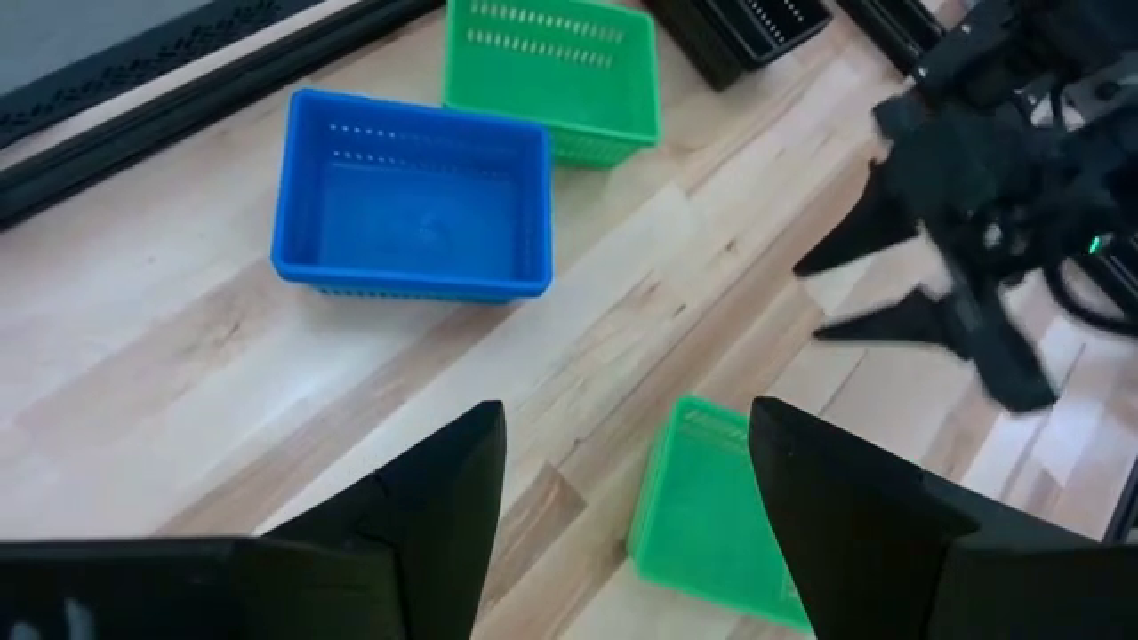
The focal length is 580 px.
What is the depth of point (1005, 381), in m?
0.254
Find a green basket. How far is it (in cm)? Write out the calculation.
Pixel: (552, 59)
Endpoints: (445, 83), (658, 83)
Size in the image = 658 - 445 = 213 px
Physical size ≈ 16.4 cm
Distance = focal length · physical size / size in the image = 580 · 16.4 / 213 = 44.7 cm
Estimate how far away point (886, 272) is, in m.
0.533
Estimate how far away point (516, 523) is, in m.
0.374
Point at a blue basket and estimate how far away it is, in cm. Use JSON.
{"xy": [416, 210], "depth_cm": 39.8}
